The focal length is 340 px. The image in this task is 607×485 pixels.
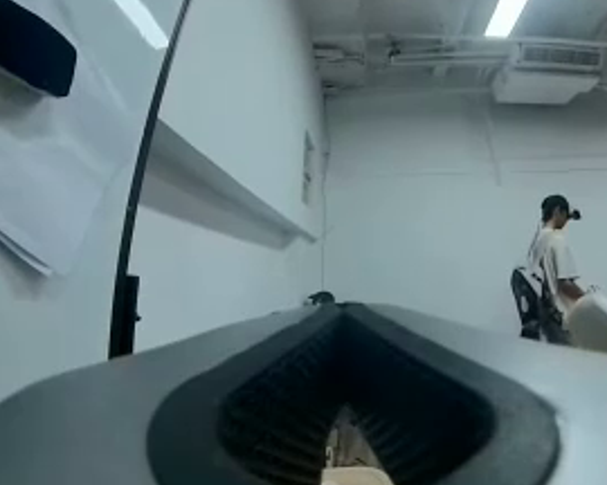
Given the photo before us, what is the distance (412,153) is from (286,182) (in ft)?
5.650

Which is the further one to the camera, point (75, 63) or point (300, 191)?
point (300, 191)

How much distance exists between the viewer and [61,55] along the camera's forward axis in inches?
10.08

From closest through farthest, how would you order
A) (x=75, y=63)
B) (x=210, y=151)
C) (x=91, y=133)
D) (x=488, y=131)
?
(x=75, y=63) → (x=91, y=133) → (x=210, y=151) → (x=488, y=131)

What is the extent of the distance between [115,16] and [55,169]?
0.688 ft

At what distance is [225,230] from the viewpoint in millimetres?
1523

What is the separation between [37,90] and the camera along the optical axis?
0.865 feet

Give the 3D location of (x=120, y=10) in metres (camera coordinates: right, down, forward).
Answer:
(-0.248, -0.279, 0.347)

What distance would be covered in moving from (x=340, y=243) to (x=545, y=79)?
2.486 metres

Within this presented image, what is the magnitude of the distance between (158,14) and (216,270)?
1.124m

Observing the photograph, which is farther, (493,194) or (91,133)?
(493,194)

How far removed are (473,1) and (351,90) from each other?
1533mm

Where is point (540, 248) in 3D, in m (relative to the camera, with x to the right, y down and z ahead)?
(1.496, 0.110, 1.898)

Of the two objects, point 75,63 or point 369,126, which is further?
point 369,126

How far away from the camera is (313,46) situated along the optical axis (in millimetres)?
2571

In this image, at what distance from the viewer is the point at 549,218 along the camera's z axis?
6.327 feet

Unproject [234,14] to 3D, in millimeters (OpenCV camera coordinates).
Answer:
(-276, -807, 1044)

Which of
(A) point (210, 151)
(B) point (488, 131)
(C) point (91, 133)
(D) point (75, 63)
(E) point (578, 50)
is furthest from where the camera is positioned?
(B) point (488, 131)

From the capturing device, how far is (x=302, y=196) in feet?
7.866

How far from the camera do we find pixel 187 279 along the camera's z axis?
1214 mm

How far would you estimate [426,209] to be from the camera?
301.3 centimetres

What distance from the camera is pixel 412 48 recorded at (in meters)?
2.574

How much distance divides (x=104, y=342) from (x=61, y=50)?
0.337 m
